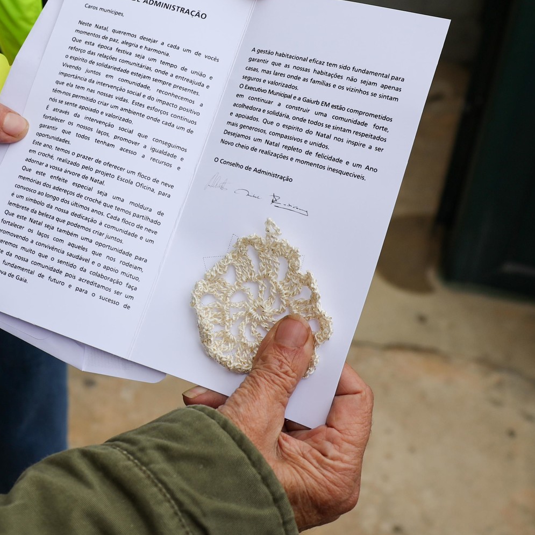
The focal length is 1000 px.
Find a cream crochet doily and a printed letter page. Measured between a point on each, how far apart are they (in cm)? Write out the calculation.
Cream crochet doily: at (254, 299), depth ≈ 46.9 cm
Printed letter page: at (299, 173), depth ≈ 47.0 cm
Difference in the image plane ≈ 6.3 cm
Depth difference = 47.0 - 46.9 = 0.1 cm
Straight-line distance = √(difference in the image plane² + depth difference²) = √(6.3² + 0.1²) = 6.3 cm
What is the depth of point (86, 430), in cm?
94.9
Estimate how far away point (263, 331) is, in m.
0.47
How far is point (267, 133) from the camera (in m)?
0.48
